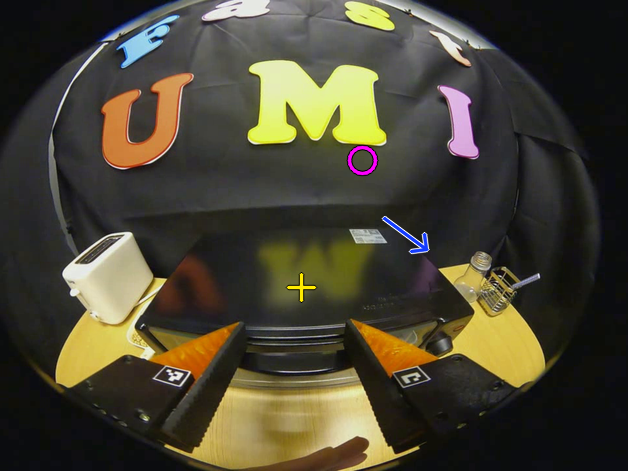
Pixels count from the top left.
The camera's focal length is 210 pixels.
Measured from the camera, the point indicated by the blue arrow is 23 in away.
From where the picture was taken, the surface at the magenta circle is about 17 in away.
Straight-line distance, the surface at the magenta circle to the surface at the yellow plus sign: 15 in.
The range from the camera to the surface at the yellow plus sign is 7 in.
